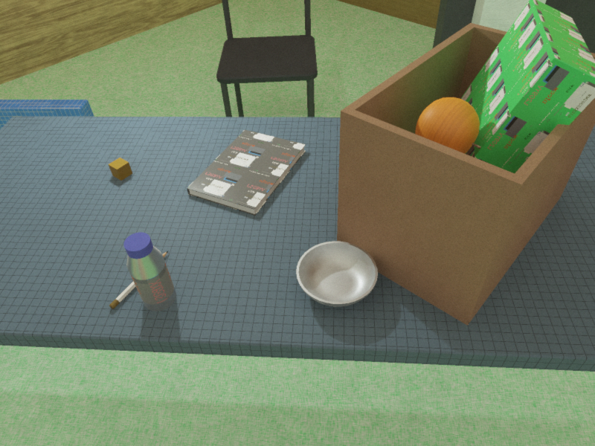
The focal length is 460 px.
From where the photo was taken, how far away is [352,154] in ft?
1.744

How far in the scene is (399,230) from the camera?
54.9 centimetres

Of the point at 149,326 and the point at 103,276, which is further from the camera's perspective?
the point at 103,276

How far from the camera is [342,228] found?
2.050ft

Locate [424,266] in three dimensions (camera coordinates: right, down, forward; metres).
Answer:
(0.151, 0.052, 0.554)

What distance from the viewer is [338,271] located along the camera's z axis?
62.3 cm

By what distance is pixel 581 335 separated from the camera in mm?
545

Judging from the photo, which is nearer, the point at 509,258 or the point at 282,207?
the point at 509,258

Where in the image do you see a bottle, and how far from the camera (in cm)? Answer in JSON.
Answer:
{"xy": [149, 272], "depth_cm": 54.4}

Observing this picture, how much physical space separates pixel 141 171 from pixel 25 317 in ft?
1.012

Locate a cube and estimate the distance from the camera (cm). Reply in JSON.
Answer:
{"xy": [120, 169], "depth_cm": 77.8}

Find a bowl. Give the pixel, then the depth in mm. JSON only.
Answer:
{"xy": [337, 273], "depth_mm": 620}

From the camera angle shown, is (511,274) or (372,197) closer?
(372,197)

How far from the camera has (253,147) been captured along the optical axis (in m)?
0.819

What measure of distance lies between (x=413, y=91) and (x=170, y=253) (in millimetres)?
398

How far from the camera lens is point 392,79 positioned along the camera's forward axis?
1.812 ft

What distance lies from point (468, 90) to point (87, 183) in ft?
2.045

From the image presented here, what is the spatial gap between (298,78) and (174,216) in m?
1.423

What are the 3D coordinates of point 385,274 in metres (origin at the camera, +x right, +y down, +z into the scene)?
(0.117, 0.069, 0.616)

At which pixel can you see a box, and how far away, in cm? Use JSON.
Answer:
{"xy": [530, 85], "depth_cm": 45.6}

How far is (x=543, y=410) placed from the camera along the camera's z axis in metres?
1.382
